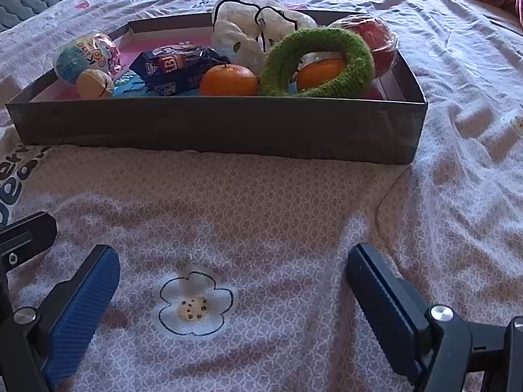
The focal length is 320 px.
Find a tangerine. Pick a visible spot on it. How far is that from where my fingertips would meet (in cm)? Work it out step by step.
Where the fingertips would meet: at (238, 248), depth ≈ 12.9 cm
Tangerine: at (222, 80), depth ≈ 20.2 cm
Forward = object depth - fingertip depth = 20.2 - 12.9 = 7.3 cm
Right of the fingertips ≈ -0.9 cm
Down from the fingertips ≈ -8.7 cm
Straight-line distance = √(forward² + right² + down²) = √(7.3² + (-0.9)² + (-8.7)²) = 11.4 cm
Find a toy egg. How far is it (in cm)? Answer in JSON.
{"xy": [91, 52], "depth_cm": 25.8}
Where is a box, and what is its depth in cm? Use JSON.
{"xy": [380, 132], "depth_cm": 16.1}
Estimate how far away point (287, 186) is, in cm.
16.2
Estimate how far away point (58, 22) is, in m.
0.537
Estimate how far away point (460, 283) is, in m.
0.105
